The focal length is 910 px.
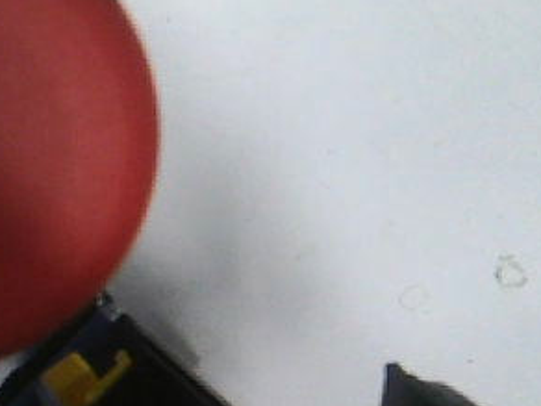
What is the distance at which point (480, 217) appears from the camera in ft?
0.624

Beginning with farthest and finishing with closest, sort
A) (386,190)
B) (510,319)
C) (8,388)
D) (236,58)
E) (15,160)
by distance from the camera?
(510,319), (386,190), (236,58), (8,388), (15,160)

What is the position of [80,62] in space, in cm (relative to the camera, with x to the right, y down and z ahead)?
(-1.5, -1.1, 6.9)

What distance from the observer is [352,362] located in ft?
0.609

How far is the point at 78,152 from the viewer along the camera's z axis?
0.070 meters

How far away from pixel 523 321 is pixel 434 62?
63 mm

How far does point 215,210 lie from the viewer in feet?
0.535

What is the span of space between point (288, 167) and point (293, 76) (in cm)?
1.6

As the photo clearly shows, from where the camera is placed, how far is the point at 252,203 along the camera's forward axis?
16.6 cm

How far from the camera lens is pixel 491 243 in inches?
7.61

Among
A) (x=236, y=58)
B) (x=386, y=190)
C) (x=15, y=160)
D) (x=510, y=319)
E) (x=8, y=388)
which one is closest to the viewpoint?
(x=15, y=160)

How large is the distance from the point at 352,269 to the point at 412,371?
0.029m

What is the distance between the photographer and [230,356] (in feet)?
0.565

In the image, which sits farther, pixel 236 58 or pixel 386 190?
pixel 386 190

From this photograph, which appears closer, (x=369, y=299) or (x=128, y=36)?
(x=128, y=36)

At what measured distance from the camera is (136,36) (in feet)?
0.241

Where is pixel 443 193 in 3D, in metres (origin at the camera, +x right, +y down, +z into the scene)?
(0.034, -0.002, 0.185)

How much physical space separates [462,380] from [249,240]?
0.206 ft

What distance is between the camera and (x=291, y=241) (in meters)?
0.172

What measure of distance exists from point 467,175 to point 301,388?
0.053 m

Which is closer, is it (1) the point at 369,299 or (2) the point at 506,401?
(1) the point at 369,299

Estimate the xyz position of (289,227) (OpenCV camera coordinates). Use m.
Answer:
(0.004, 0.005, 0.171)

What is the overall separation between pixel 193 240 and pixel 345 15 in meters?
0.048
